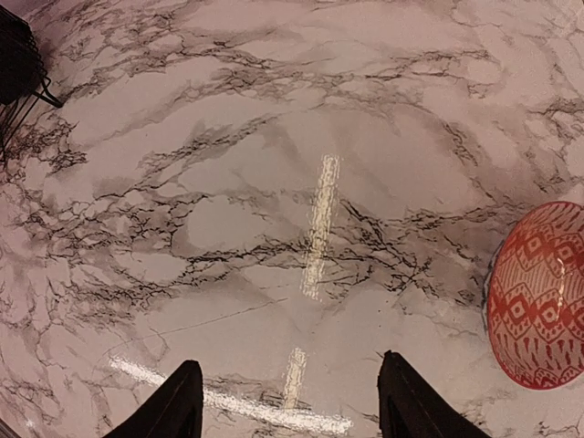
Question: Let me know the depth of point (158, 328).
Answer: 9.2 in

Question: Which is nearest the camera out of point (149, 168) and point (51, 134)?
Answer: point (149, 168)

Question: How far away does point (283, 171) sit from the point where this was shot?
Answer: 9.3 in

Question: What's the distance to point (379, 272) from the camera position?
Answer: 8.3 in

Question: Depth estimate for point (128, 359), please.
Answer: 9.2 in

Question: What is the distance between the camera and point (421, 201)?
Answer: 8.4 in

